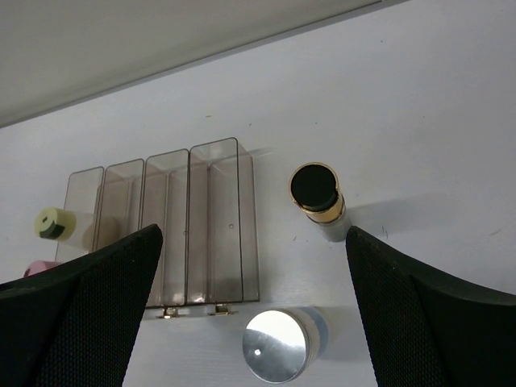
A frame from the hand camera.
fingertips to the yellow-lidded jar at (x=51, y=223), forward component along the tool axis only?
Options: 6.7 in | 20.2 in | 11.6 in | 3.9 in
6.7 in
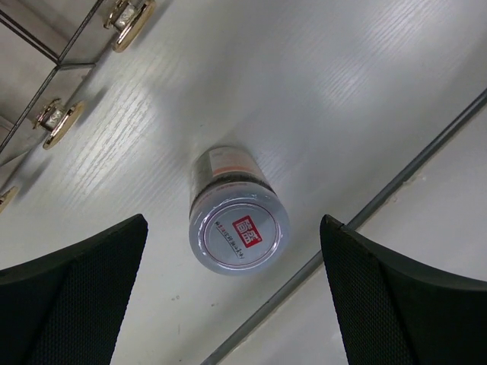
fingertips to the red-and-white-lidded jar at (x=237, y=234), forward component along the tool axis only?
0.3 in
